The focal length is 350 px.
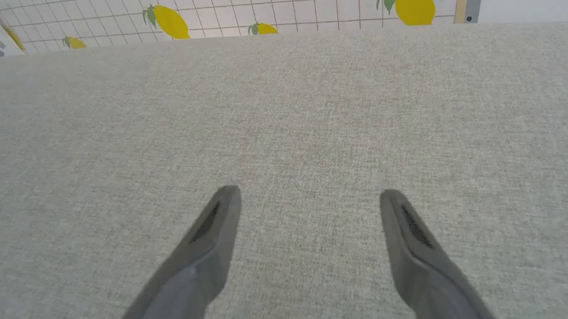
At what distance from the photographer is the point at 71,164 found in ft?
0.677

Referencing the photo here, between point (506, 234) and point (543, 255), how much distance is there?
0.51 inches

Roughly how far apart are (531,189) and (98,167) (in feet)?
0.694

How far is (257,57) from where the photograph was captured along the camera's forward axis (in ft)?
0.908

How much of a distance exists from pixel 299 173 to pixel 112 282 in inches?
3.55

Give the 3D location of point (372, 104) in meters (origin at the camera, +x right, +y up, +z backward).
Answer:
(0.051, 0.031, -0.200)

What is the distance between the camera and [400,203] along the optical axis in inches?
3.90

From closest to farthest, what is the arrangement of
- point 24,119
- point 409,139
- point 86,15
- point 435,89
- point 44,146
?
point 409,139 < point 435,89 < point 44,146 < point 24,119 < point 86,15

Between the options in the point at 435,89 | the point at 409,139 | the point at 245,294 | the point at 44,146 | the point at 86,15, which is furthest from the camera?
the point at 86,15

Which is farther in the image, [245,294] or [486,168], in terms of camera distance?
[486,168]

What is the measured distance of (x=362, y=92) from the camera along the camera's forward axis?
0.696ft

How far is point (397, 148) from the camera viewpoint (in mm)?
169

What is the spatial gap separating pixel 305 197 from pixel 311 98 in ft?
0.266

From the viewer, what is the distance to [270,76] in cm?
24.9

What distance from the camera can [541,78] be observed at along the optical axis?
0.195 meters

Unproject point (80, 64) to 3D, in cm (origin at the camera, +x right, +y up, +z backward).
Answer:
(-19.4, 9.2, -34.4)

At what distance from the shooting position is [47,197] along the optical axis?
0.617 ft

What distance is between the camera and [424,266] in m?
0.078

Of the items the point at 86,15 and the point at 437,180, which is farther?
the point at 86,15

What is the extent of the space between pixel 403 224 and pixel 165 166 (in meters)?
0.137

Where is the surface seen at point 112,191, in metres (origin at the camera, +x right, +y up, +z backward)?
(-0.087, -0.016, -0.183)

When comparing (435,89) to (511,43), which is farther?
(511,43)

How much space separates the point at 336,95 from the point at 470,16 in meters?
0.795
